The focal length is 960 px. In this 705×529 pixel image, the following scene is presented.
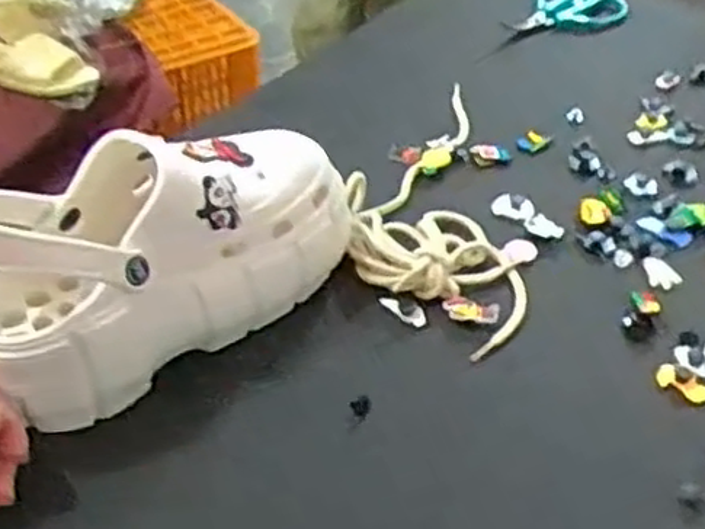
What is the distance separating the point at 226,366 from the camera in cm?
58.3

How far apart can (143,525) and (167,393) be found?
0.277ft

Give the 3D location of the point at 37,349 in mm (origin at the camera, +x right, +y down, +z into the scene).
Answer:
(-161, 43, 489)

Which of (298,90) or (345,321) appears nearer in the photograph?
(345,321)

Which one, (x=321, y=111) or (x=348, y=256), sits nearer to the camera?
(x=348, y=256)

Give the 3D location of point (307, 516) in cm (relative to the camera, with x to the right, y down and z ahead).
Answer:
(-2.4, 13.7, 51.8)

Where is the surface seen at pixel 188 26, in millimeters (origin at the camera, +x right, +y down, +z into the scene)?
(-317, -459, 1846)

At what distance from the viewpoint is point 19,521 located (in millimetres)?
480

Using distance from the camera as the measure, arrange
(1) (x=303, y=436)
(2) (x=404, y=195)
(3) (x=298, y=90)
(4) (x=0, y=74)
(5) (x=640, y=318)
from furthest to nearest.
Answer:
(4) (x=0, y=74)
(3) (x=298, y=90)
(2) (x=404, y=195)
(5) (x=640, y=318)
(1) (x=303, y=436)

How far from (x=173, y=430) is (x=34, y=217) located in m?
0.143

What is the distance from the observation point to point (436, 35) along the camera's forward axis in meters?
0.940

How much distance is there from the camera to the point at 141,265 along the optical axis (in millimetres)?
513

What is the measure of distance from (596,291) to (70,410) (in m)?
0.348

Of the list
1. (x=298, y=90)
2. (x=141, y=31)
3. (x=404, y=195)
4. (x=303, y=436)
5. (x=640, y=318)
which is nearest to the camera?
(x=303, y=436)

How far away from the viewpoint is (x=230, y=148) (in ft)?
1.928

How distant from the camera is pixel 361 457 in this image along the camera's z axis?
1.780ft

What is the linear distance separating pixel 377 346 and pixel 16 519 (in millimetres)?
233

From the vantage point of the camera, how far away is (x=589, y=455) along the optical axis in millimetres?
537

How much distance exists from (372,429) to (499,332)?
10.7cm

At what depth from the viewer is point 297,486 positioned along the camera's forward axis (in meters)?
0.530

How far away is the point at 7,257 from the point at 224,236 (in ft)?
0.412

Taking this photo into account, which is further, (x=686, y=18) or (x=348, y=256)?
(x=686, y=18)

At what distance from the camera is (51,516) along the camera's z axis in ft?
1.602
